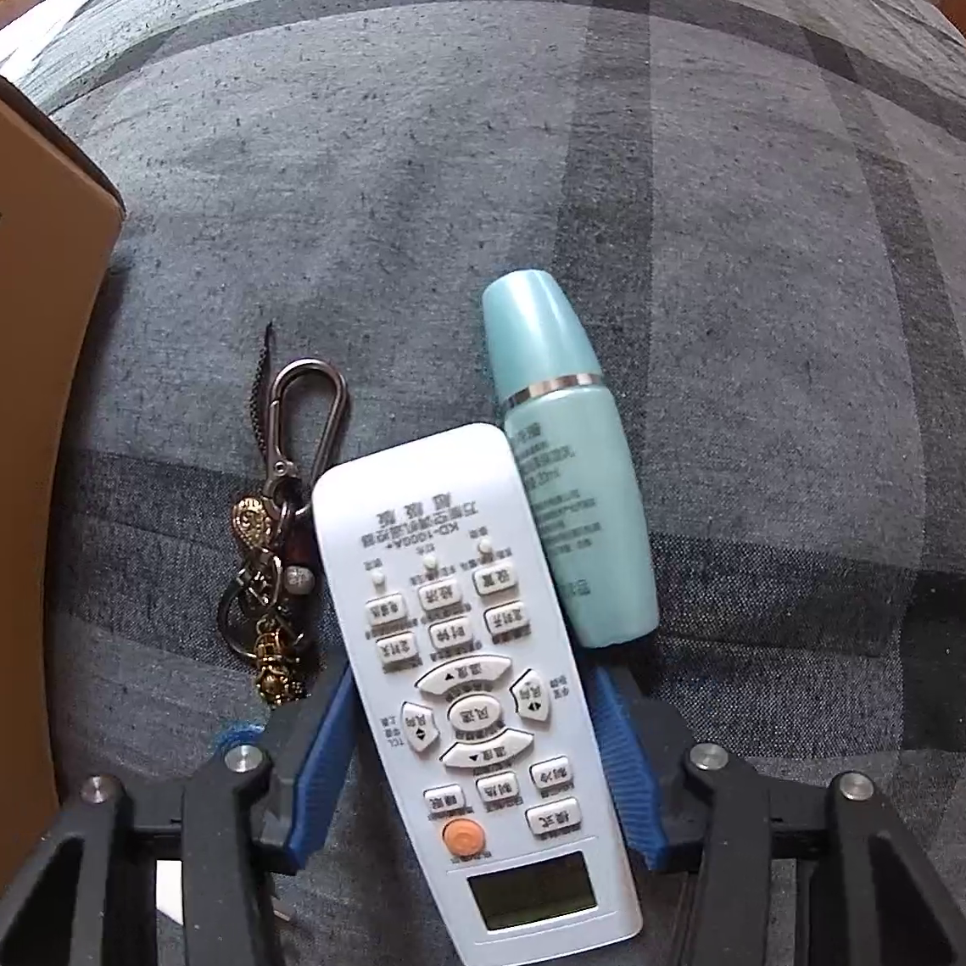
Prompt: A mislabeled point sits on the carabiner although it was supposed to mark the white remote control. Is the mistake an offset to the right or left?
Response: left

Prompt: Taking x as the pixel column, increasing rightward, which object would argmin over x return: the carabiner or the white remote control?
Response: the carabiner

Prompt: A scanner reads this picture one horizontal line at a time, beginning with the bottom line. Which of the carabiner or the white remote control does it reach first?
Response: the white remote control

